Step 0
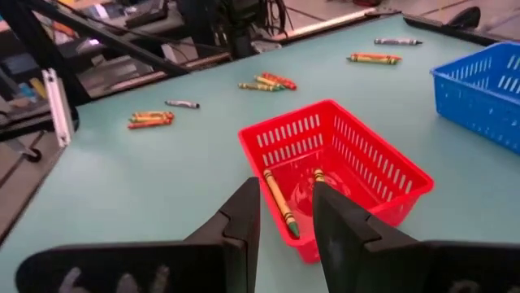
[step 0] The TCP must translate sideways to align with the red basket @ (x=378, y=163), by 4 in right.
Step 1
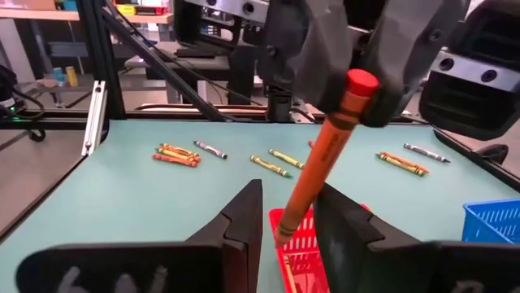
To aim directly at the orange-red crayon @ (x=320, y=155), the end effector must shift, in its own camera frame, up.
